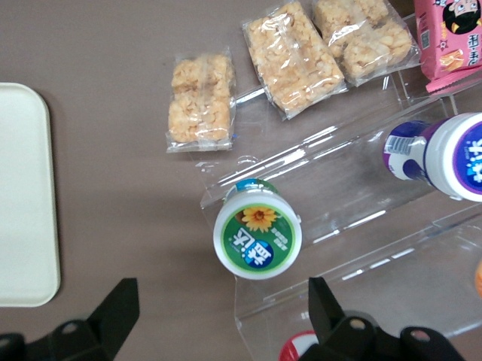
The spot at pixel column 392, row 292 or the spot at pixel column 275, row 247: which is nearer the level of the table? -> spot at pixel column 392, row 292
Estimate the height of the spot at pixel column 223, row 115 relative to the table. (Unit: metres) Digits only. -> 0.06
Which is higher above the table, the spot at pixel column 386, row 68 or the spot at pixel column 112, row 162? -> spot at pixel column 386, row 68
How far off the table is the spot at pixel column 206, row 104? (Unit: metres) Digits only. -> 0.05
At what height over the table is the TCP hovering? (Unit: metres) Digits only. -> 0.20
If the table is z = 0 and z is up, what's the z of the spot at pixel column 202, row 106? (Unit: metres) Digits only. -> 0.05
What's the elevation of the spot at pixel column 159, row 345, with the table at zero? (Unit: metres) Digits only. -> 0.00
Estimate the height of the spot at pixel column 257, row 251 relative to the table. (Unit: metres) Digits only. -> 0.17
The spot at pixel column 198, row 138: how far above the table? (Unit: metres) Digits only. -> 0.06
